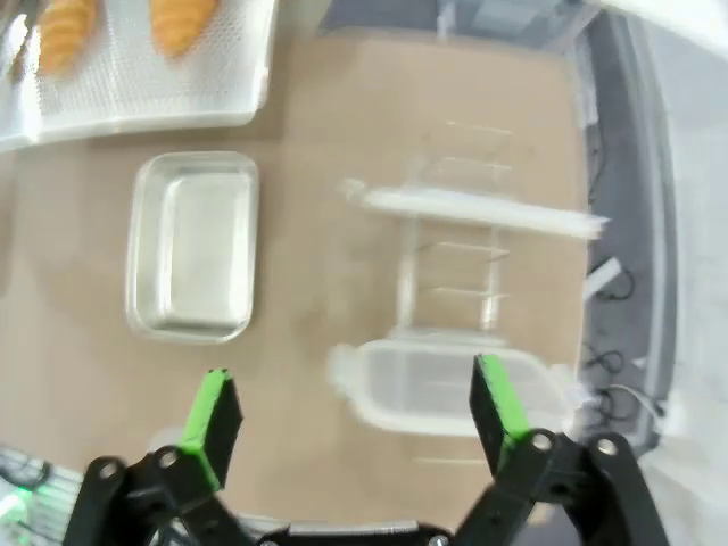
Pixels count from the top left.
Work out how far the spot at pixel (629, 115) is from the camera's viewpoint. Answer in mm.
Answer:
Approximately 1356 mm.
From this vantage point, how far off is the spot at pixel (530, 162)? Answer in mm.
Answer:
Approximately 435 mm.
delta depth the spot at pixel (595, 90) vs the spot at pixel (552, 192)? Answer in mm.
Answer:
Approximately 914 mm.
